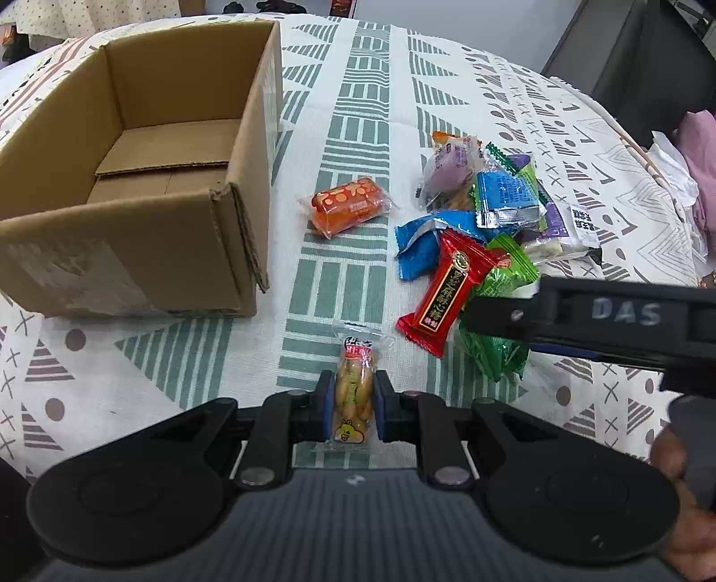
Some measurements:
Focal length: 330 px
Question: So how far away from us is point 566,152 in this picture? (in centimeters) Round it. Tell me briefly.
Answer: Point 566,152 appears at a camera distance of 34 centimeters.

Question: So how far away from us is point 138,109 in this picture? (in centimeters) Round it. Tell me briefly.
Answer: Point 138,109 appears at a camera distance of 22 centimeters.

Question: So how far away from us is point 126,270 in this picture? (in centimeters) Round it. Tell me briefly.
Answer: Point 126,270 appears at a camera distance of 11 centimeters.

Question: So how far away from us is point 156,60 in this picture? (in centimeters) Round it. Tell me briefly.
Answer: Point 156,60 appears at a camera distance of 18 centimeters.

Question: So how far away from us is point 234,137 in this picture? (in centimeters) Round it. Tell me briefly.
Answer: Point 234,137 appears at a camera distance of 23 centimeters.

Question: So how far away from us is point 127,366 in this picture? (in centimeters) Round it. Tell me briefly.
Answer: Point 127,366 appears at a camera distance of 15 centimeters.

